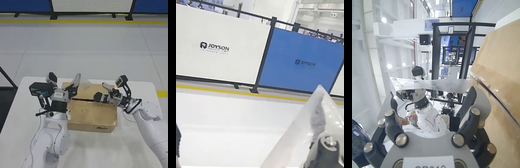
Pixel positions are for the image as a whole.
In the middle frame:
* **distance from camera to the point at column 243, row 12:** 7.2 ft.
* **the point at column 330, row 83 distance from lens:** 10.3 ft.
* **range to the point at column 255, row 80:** 8.8 ft.
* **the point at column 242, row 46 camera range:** 7.7 ft.
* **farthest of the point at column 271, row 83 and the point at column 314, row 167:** The point at column 271, row 83.
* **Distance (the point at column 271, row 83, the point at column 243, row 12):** 4.0 ft.
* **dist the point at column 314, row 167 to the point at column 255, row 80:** 8.6 ft.
